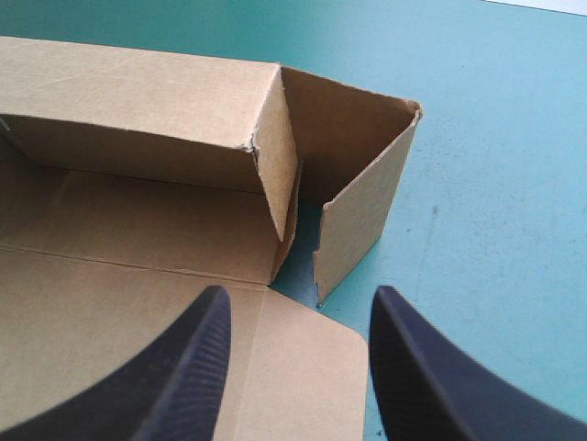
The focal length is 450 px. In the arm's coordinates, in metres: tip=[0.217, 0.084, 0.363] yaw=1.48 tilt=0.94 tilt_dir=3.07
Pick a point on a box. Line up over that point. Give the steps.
Box: pixel (365, 216)
Where the gripper would land: (299, 435)
Gap right in the image ≈ 0.051 m
Gap up in the image ≈ 0.142 m
Image right, in the arm's axes = (cos(yaw), sin(yaw)) = (cos(1.48), sin(1.48)) = (0.091, 0.996)
Image up, in the arm's axes = (-sin(yaw), cos(yaw)) = (-0.996, 0.091)
Move = gap right × image right + gap up × image up = 0.051 × (0.091, 0.996) + 0.142 × (-0.996, 0.091) = (-0.137, 0.064) m
Goal = tip + move = (0.217, 0.084) + (-0.137, 0.064) = (0.080, 0.148) m
Distance to move = √((-0.137)² + 0.064²) = 0.151 m
Lined up before the move (within 0.02 m)? 0.151 ≥ 0.02, so no
